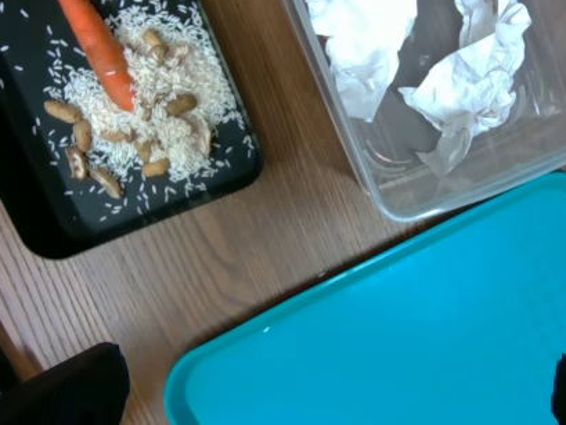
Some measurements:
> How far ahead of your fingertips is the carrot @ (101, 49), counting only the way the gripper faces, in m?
0.267 metres
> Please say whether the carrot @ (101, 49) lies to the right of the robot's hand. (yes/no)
no
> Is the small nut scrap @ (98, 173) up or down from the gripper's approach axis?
down
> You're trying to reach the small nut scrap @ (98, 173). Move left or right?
left
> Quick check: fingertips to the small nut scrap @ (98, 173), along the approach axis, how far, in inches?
10.0 inches
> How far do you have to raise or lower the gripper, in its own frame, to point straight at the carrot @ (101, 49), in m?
0.036 metres up
